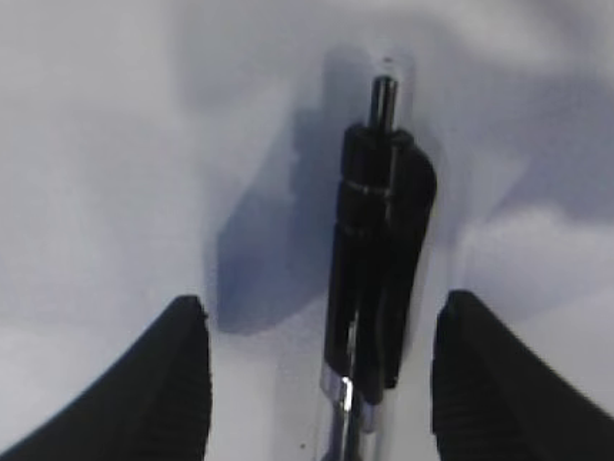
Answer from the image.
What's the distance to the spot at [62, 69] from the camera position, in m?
Approx. 0.116 m.

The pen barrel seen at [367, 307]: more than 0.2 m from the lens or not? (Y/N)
N.

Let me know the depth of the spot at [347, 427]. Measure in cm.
Approx. 13.1 cm.

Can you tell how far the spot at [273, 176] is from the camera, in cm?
Approx. 12.1 cm.

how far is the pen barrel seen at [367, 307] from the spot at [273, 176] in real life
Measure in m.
Approx. 0.028 m.

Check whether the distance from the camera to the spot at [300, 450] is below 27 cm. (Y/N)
Y.

